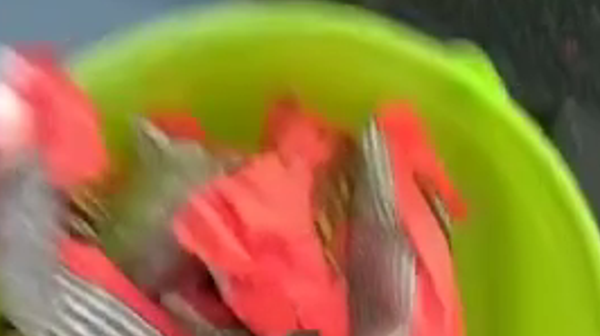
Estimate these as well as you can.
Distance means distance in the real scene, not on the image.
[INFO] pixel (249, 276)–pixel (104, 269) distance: 0.025 m.
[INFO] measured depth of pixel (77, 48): 0.250 m.
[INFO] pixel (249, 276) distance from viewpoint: 0.136 m.
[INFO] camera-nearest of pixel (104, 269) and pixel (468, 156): Pixel (104, 269).
